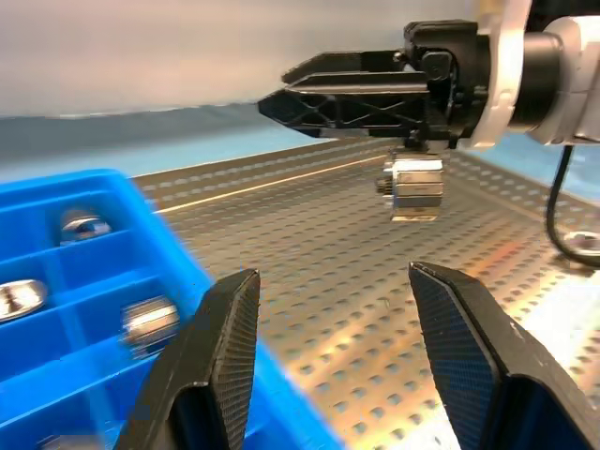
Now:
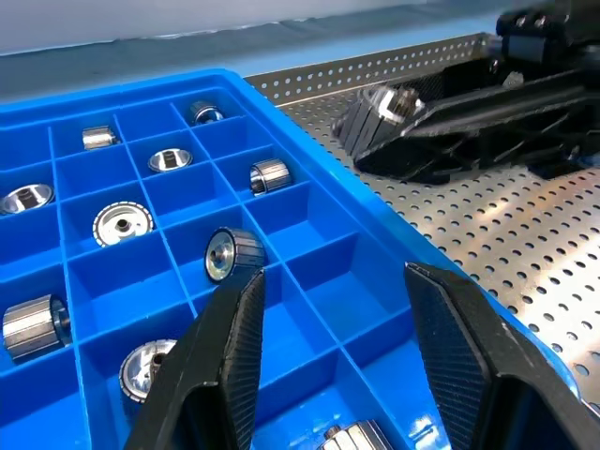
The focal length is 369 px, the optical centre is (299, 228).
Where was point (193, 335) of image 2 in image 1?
on the gripper
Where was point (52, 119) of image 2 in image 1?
out of view
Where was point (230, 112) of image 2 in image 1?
[114, 222]
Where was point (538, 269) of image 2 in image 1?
hidden
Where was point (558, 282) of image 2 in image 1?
hidden
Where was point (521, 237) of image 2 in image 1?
hidden
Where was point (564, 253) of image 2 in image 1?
hidden
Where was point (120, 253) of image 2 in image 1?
out of view
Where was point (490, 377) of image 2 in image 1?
on the gripper
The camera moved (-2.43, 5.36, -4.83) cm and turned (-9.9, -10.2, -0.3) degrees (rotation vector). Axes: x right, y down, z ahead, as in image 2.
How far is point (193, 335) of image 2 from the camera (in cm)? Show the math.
In image 1: it moves with the camera, so can't triangulate
Estimated depth ~ 7.2 cm
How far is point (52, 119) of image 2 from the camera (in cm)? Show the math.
In image 1: out of view, so can't triangulate
Estimated depth ~ 29.1 cm
